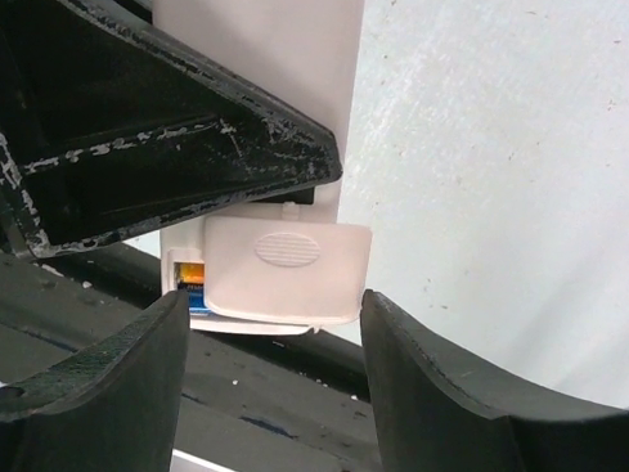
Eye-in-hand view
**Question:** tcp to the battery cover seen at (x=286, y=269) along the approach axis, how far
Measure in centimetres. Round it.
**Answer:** 1 cm

